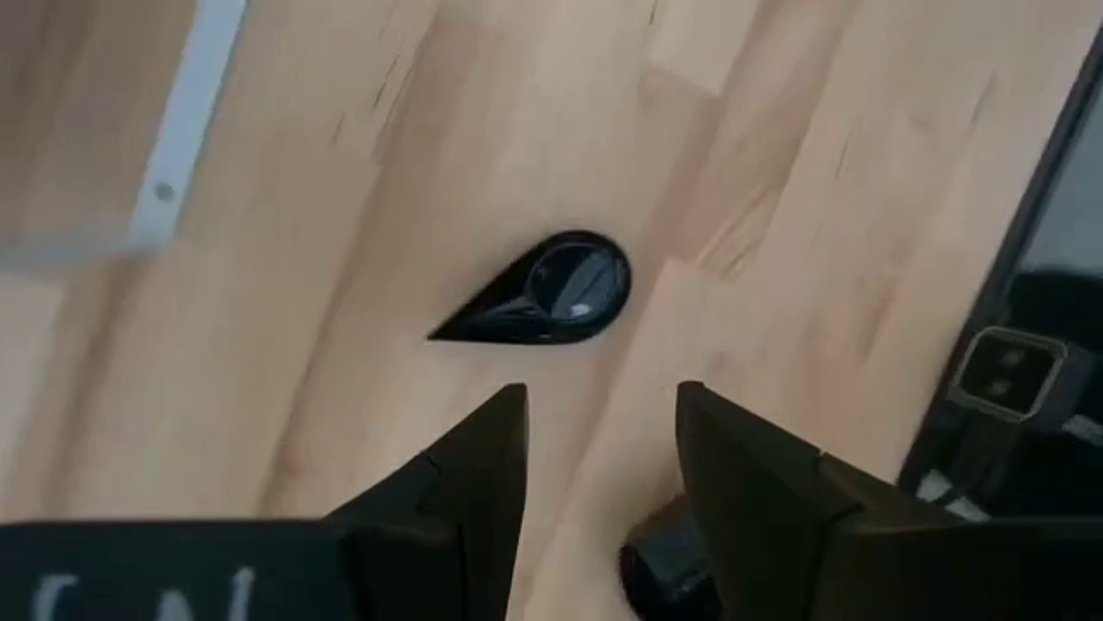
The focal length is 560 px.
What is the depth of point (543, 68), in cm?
24.6
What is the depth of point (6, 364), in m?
0.216
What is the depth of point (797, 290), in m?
0.295
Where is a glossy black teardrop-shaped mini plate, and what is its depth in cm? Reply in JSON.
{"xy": [554, 301], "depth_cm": 24.9}
